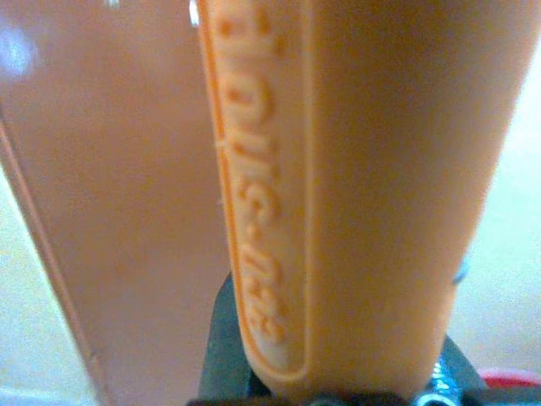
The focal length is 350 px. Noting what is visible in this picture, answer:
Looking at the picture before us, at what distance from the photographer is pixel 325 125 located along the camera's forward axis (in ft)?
0.158

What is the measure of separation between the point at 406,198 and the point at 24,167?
88.0 cm

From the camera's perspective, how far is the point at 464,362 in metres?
0.073

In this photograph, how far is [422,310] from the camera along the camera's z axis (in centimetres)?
6.1

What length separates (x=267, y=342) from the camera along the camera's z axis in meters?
0.067

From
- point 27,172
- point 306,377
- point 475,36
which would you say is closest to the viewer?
point 475,36

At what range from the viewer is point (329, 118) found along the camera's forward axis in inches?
1.88

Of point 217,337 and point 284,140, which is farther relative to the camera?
point 217,337

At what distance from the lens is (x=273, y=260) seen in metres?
0.060

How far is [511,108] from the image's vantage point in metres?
0.049

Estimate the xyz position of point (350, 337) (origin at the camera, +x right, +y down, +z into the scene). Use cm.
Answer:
(1.4, 2.4, 6.2)

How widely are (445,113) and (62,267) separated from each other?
924 millimetres

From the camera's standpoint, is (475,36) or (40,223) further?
(40,223)

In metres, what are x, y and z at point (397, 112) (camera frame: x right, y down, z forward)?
(0.017, -0.012, 0.046)

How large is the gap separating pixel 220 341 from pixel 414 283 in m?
0.043

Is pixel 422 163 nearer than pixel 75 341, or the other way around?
pixel 422 163

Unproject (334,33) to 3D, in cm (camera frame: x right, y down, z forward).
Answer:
(0.8, -2.1, 4.3)

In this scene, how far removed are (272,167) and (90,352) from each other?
40.46 inches

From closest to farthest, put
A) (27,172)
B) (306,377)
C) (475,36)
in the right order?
1. (475,36)
2. (306,377)
3. (27,172)

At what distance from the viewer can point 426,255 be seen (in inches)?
2.21

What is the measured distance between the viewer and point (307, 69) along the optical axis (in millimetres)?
46

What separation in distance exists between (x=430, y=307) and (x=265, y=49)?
0.168 feet
